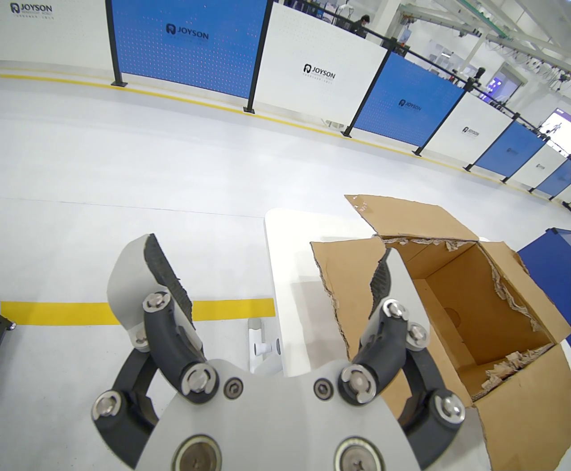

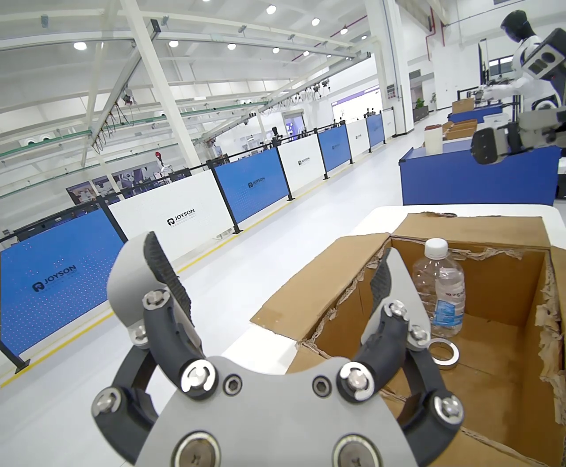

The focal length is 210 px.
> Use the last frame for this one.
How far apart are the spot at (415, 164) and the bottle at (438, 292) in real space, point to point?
About 3.2 feet.
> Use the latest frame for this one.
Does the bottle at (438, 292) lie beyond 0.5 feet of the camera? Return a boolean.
True
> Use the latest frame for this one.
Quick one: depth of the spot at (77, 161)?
About 21.5 feet.
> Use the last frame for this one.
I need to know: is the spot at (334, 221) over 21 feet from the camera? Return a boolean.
False
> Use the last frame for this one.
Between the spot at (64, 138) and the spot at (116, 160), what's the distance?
About 5.2 feet.
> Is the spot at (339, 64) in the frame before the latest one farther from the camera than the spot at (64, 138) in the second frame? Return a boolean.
False
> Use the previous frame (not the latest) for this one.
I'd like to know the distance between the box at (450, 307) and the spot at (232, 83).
About 9.5 feet.
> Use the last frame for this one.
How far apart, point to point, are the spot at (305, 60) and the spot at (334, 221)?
About 30.3 feet.
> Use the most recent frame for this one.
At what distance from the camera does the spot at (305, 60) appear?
About 27.8 feet.
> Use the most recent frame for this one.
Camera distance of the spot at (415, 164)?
About 3.5 feet.
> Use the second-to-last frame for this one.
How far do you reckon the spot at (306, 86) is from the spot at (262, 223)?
About 6.8 feet.
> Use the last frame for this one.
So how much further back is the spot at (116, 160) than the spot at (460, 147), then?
About 19.9 feet.
